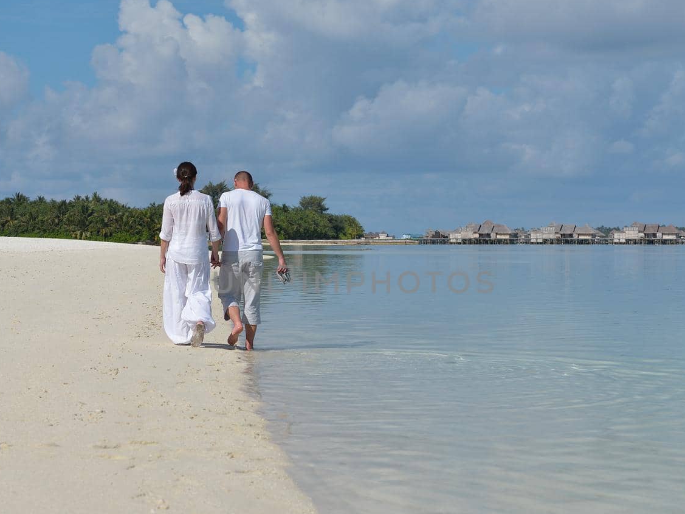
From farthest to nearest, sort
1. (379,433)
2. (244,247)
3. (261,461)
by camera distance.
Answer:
(244,247) → (379,433) → (261,461)

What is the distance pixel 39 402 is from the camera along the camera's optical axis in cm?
628

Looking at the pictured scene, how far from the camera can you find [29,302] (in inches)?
572

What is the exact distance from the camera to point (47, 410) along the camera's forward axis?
604 cm

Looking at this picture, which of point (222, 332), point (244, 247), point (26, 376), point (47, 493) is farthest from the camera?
point (222, 332)

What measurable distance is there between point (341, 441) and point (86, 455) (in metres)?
1.78

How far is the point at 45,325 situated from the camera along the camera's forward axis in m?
11.3

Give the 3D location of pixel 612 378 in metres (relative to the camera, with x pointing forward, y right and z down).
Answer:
(9.09, 2.94, 1.32)

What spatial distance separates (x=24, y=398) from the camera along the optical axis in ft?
21.1

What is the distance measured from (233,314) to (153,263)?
29.3 m

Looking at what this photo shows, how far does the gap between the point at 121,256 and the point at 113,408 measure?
129 ft

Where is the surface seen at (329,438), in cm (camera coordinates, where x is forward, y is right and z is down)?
(597, -9, 130)

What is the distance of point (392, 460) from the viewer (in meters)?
5.37

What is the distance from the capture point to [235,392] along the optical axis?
7.50m

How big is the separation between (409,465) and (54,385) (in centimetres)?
331

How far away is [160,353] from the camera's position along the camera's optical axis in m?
9.29

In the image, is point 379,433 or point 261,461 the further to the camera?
point 379,433

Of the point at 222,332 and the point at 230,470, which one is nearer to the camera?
the point at 230,470

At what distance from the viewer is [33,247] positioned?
1911 inches

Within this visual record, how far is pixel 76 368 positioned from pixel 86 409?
187 centimetres

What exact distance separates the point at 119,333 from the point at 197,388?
13.2 ft

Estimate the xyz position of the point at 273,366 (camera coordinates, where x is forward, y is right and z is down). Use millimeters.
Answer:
(9308, -769, 1215)

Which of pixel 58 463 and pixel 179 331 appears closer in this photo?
pixel 58 463
